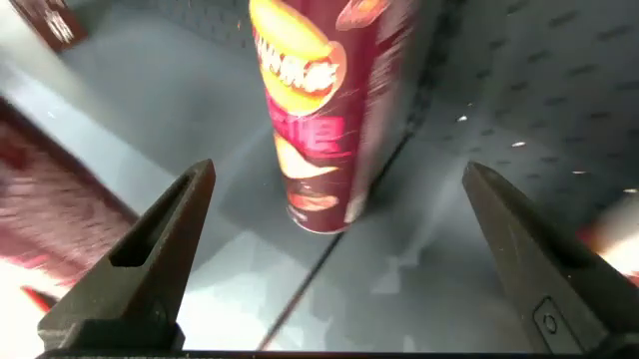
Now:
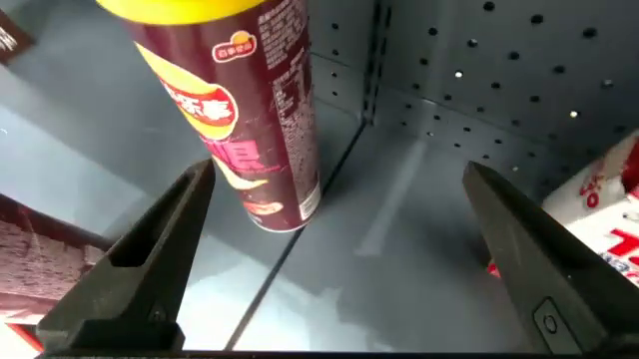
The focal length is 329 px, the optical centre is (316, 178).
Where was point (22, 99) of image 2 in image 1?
[69, 86]
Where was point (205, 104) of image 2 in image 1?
[313, 67]
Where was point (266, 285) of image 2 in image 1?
[305, 286]
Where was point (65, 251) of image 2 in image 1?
[117, 224]
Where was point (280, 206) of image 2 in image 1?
[334, 202]
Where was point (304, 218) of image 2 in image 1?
[347, 221]
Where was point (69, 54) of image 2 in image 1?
[119, 49]
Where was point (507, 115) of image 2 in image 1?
[564, 133]
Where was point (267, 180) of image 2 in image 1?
[335, 168]
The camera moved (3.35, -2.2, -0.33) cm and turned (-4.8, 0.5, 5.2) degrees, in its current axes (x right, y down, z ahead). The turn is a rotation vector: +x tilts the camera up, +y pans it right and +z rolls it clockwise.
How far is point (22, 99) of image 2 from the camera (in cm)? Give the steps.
Match in image 1: (69, 86)
Lens distortion: small
Without the rotation = (69, 86) rotated by (4.8, -0.5, -5.2) degrees = (49, 79)
Shift in x = 49 − 22 = 27 px
Pixels from centre = 49 − 316 = -267 px
Depth = (focal length × move right − pixels from centre × move ahead) ÷ shift = (329 × 3.35 − (-267) × (-0.33)) ÷ 27 = (1102.15 − 88.11) ÷ 27 = 1014.04 ÷ 27 = 37.6 cm
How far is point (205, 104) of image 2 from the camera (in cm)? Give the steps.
Match in image 1: (313, 67)
Lens distortion: small
Without the rotation = (313, 67) rotated by (4.8, -0.5, -5.2) degrees = (298, 36)
Shift in x = 298 − 205 = 93 px
Pixels from centre = 298 − 316 = -18 px
Depth = (focal length × move right − pixels from centre × move ahead) ÷ shift = (329 × 3.35 − (-18) × (-0.33)) ÷ 93 = (1102.15 − 5.94) ÷ 93 = 1096.21 ÷ 93 = 11.8 cm
